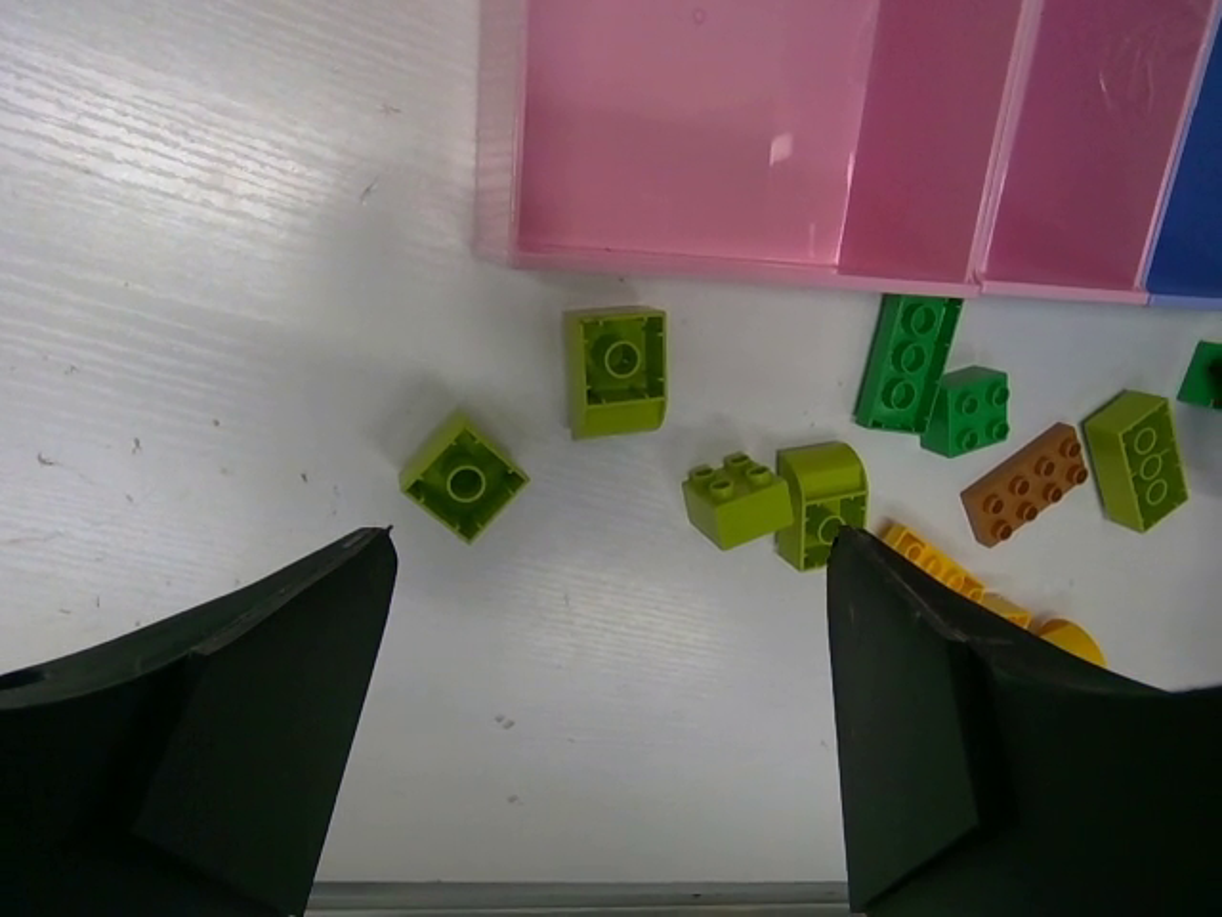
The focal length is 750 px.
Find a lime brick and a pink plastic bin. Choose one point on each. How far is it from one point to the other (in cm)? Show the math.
Lime brick: at (736, 501), depth ~ 28.2 cm
Pink plastic bin: at (804, 142), depth ~ 27.8 cm
Offset in the image plane ~ 13.6 cm
Depth offset = 28.2 - 27.8 = 0.4 cm
Distance = sqrt(offset in the image plane**2 + depth offset**2) = sqrt(13.6**2 + 0.4**2) = 13.6 cm
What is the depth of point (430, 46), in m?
0.233
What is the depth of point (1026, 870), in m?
0.066
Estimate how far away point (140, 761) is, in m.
0.078
